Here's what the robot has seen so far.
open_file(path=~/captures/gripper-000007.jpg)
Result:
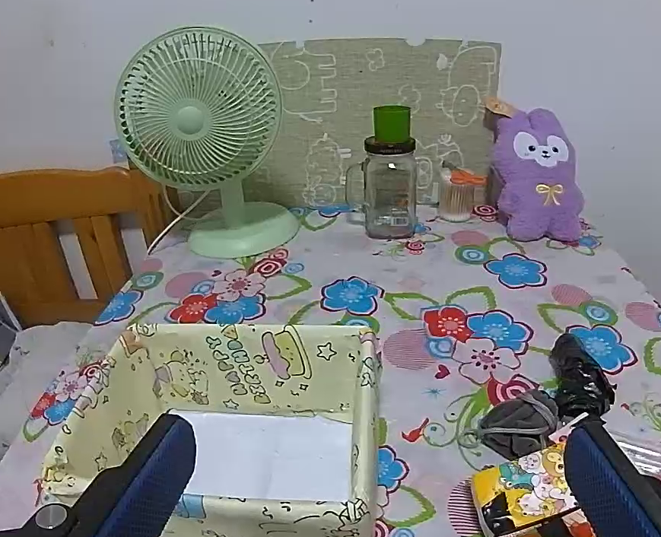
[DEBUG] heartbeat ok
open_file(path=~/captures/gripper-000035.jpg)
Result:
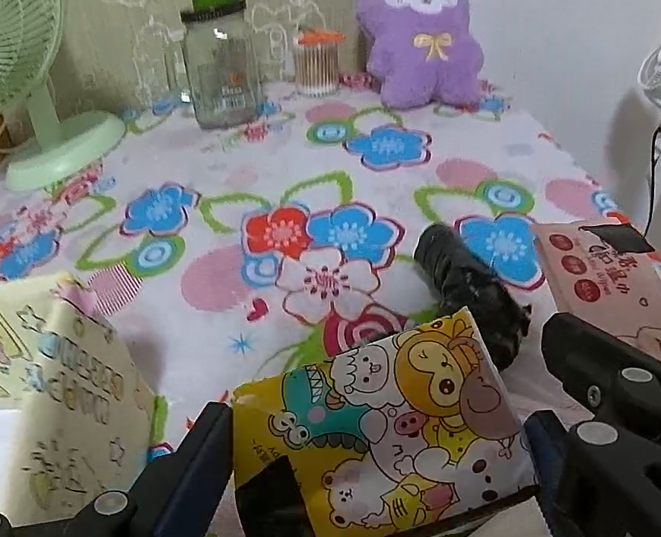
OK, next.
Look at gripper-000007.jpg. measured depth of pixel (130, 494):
7.9 cm
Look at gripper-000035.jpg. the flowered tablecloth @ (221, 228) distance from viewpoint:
35.8 cm
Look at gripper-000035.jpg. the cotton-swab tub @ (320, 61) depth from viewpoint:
52.8 cm
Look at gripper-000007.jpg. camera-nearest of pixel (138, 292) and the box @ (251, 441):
the box @ (251, 441)
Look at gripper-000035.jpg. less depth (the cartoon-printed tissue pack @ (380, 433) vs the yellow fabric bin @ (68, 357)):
the cartoon-printed tissue pack
